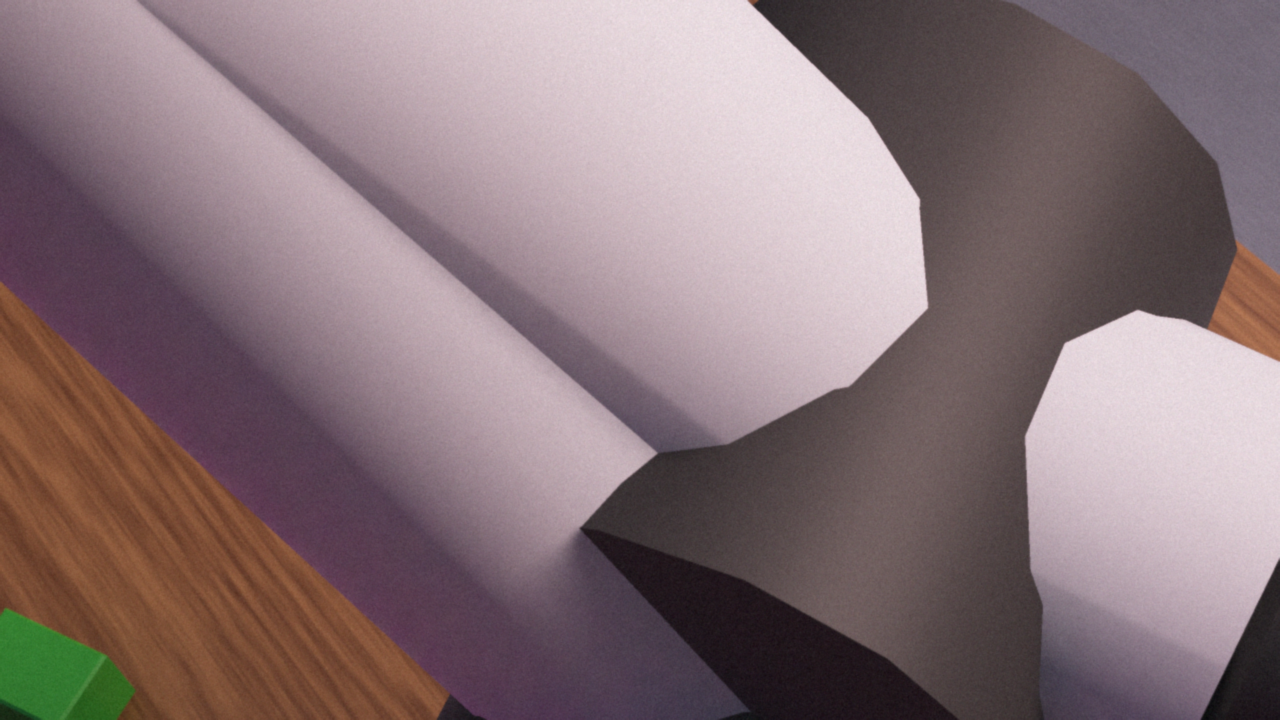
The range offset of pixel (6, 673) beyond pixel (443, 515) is 11 inches.
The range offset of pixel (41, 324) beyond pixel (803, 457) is 15 inches.
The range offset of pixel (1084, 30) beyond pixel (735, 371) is 60 inches.
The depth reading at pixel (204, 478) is 25 inches.
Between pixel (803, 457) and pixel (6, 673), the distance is 14 inches.
